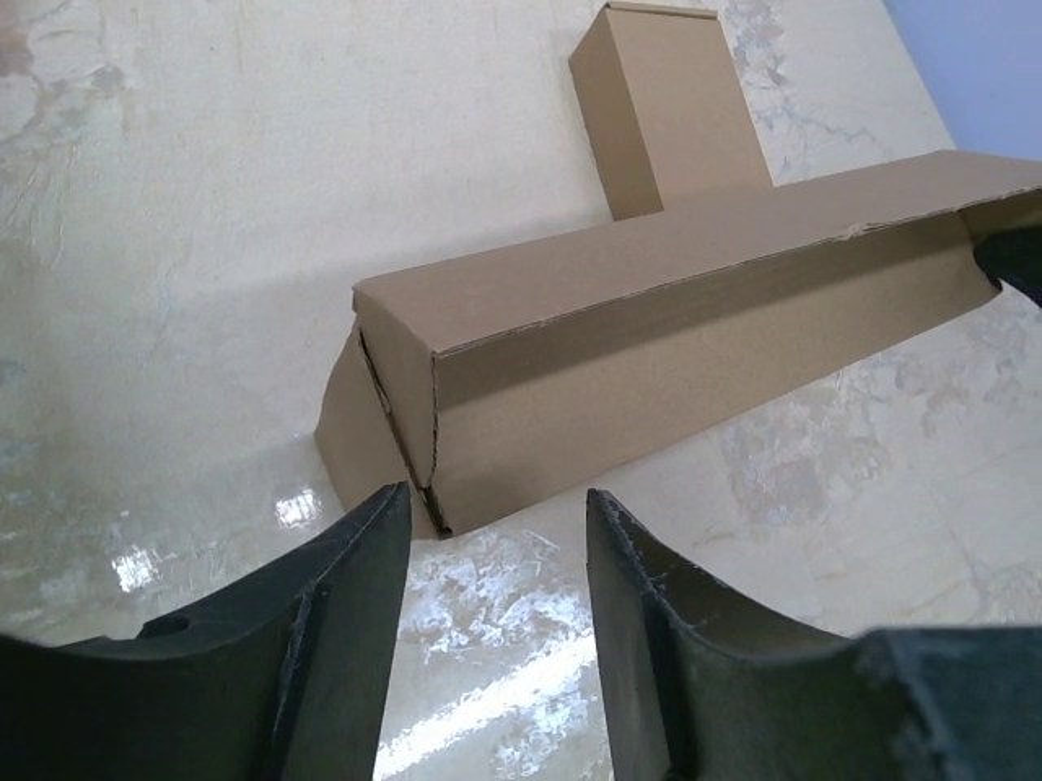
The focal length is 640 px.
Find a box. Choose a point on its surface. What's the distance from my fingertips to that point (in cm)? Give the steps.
Where the fingertips would meet: pixel (496, 500), depth ≈ 14.8 cm
Box: pixel (671, 130), depth ≈ 39.6 cm
Ahead = object depth - fingertip depth = 39.6 - 14.8 = 24.8 cm
Right of the fingertips ≈ 9.6 cm
Down from the fingertips ≈ -19.0 cm
Distance = √(ahead² + right² + down²) = √(24.8² + 9.6² + (-19.0)²) = 32.7 cm
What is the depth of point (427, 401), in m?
0.134
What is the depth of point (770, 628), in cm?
7.1
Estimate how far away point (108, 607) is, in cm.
28.0
